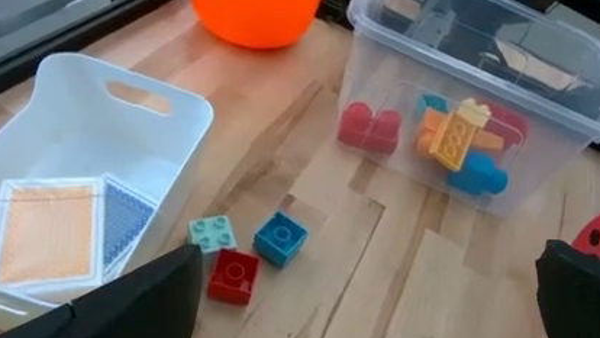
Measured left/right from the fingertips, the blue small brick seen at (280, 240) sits 5 cm left.
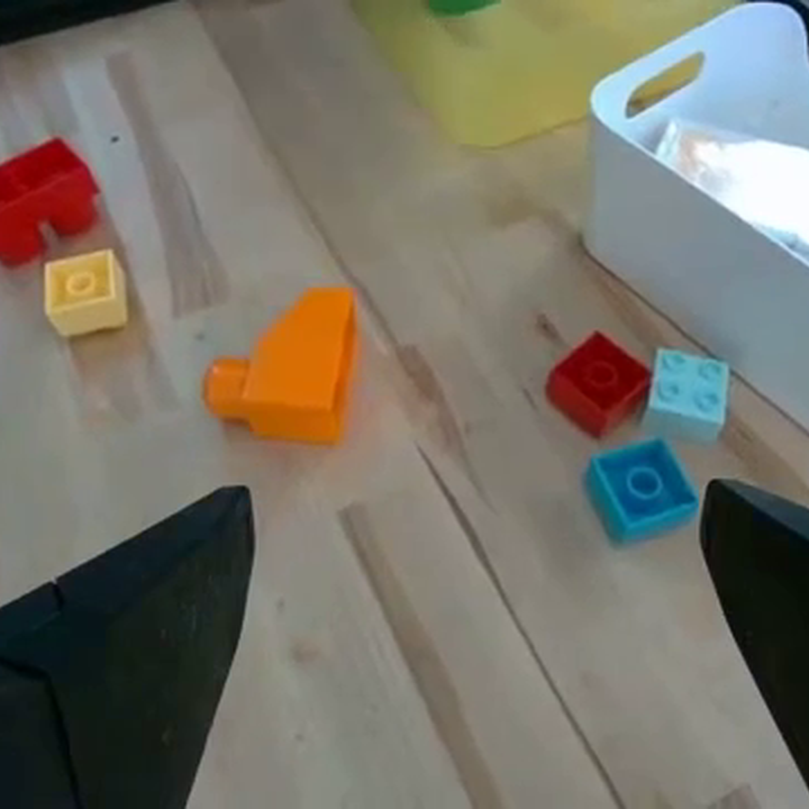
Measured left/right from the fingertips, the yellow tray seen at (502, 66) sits 3 cm right.
